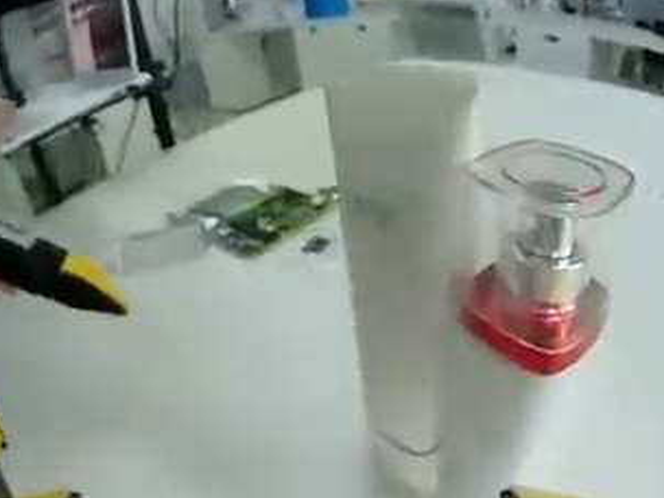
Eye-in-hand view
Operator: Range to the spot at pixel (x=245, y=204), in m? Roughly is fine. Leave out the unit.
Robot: 0.50
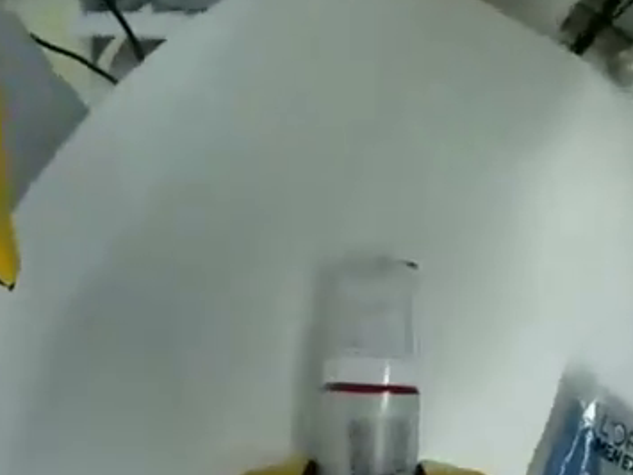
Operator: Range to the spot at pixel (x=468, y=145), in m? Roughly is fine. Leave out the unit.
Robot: 0.17
